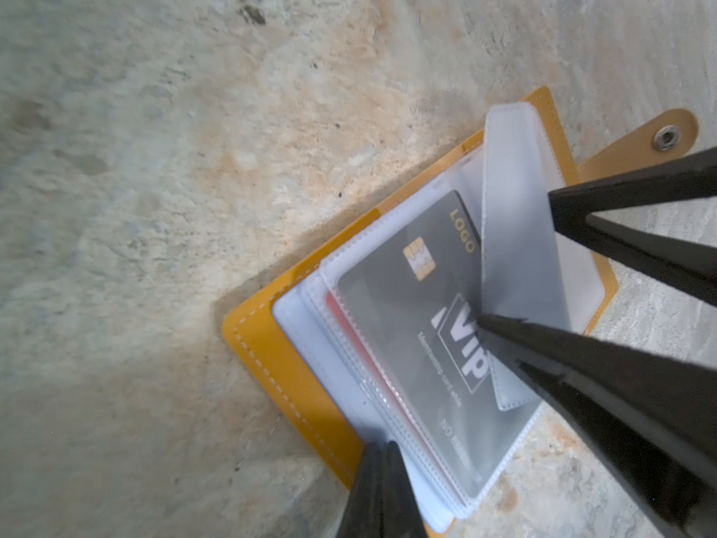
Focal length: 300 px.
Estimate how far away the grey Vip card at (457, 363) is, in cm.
10.2
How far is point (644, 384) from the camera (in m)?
0.061
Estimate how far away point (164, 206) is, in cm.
7.8
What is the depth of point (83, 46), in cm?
7.2
